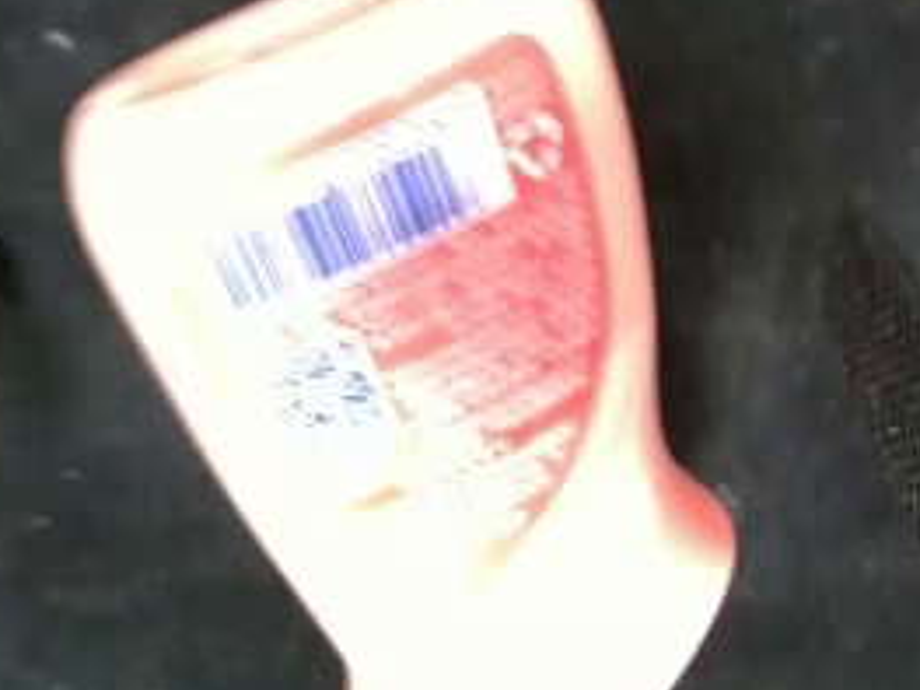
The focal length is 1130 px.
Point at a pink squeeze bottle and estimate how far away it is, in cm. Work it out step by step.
Pixel: (404, 390)
Opposite edges: (231, 503), (656, 333)
Size in the image = sqrt((656 - 231)**2 + (503 - 333)**2) = 458 px
True size ~ 4.9 cm
Distance = focal length * true size / size in the image = 1130 * 4.9 / 458 = 12.1 cm
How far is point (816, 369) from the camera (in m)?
0.154
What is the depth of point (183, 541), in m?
0.145
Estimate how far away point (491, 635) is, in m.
0.132
